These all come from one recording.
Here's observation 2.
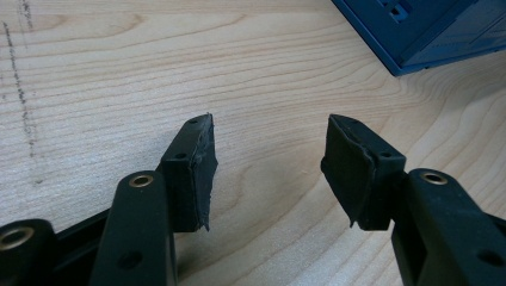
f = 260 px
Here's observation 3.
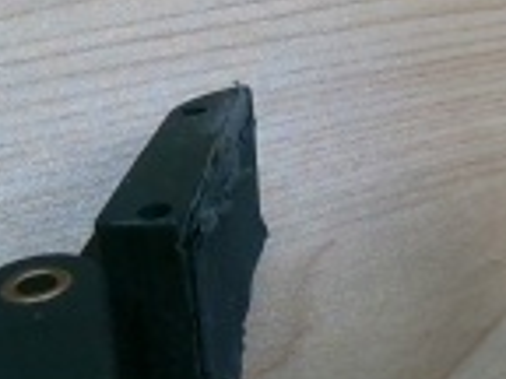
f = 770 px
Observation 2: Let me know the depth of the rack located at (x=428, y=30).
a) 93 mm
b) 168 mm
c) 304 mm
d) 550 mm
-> b) 168 mm
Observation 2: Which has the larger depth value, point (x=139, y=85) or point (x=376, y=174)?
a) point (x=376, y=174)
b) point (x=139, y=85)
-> b) point (x=139, y=85)
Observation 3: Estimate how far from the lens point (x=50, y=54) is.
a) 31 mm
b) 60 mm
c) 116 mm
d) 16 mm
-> c) 116 mm
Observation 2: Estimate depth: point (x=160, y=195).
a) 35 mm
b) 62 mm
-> b) 62 mm
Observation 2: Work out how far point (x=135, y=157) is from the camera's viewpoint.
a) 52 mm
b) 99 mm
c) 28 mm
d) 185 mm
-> b) 99 mm
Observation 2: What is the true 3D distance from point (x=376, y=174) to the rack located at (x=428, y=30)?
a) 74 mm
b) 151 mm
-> b) 151 mm
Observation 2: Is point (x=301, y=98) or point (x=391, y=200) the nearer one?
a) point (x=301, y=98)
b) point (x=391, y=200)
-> b) point (x=391, y=200)
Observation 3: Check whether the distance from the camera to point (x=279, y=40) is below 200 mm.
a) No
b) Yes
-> b) Yes
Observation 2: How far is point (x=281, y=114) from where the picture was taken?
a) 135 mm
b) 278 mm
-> a) 135 mm
